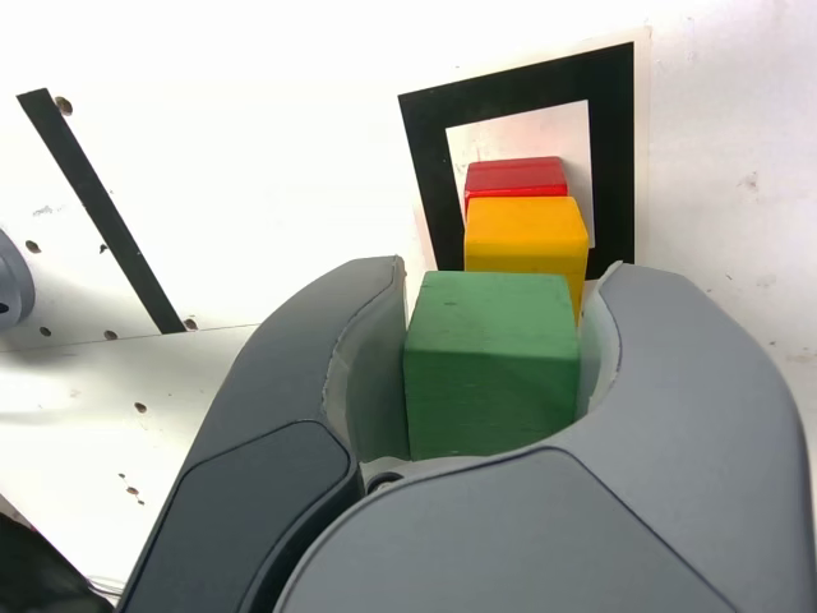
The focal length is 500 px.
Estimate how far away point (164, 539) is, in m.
0.062
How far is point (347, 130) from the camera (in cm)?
23.1
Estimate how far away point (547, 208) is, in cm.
18.3
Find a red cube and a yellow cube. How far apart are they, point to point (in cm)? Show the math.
Red cube: at (531, 175), depth ≈ 20.5 cm
Yellow cube: at (515, 235), depth ≈ 16.9 cm
Offset across the image ≈ 3.3 cm
Depth offset = 20.5 − 16.9 = 3.6 cm
Straight-line distance = √(offset across the image² + depth offset²) = √(3.3² + 3.6²) = 4.9 cm
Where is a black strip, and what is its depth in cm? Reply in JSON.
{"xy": [38, 105], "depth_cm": 24.9}
